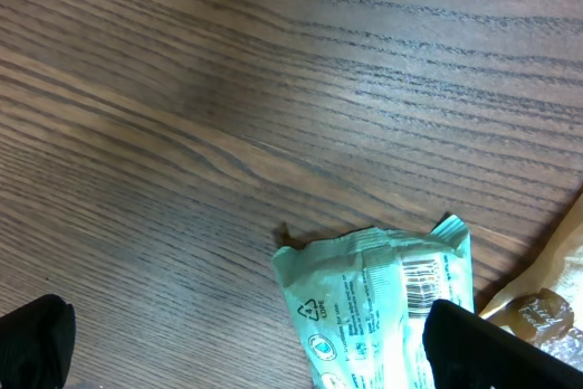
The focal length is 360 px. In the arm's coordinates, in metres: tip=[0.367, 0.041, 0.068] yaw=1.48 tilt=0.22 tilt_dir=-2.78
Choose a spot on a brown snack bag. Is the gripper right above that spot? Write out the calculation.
Brown snack bag: at (543, 309)
Where the gripper would land: (255, 221)
Error right in the picture ≈ 0.116 m
Error up in the picture ≈ -0.026 m
Picture right, in the arm's axes = (cos(yaw), sin(yaw)) = (cos(1.48), sin(1.48)) = (0.091, 0.996)
Picture up, in the arm's axes = (-sin(yaw), cos(yaw)) = (-0.996, 0.091)
Move = error right × picture right + error up × picture up = 0.116 × (0.091, 0.996) + (-0.026) × (-0.996, 0.091) = (0.036, 0.113) m
Goal = tip + move = (0.367, 0.041) + (0.036, 0.113) = (0.403, 0.154) m
Length of the move = √(0.036² + 0.113²) = 0.119 m
Lined up (within 0.02 m)? 0.119 ≥ 0.02, so no
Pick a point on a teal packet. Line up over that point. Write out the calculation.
Teal packet: at (364, 281)
Where the gripper would land: (255, 221)
Error right in the picture ≈ 0.045 m
Error up in the picture ≈ -0.017 m
Picture right, in the arm's axes = (cos(yaw), sin(yaw)) = (cos(1.48), sin(1.48)) = (0.091, 0.996)
Picture up, in the arm's axes = (-sin(yaw), cos(yaw)) = (-0.996, 0.091)
Move = error right × picture right + error up × picture up = 0.045 × (0.091, 0.996) + (-0.017) × (-0.996, 0.091) = (0.021, 0.043) m
Goal = tip + move = (0.367, 0.041) + (0.021, 0.043) = (0.388, 0.084) m
Length of the move = √(0.021² + 0.043²) = 0.048 m
Lined up before moving (within 0.02 m)? 0.048 ≥ 0.02, so no
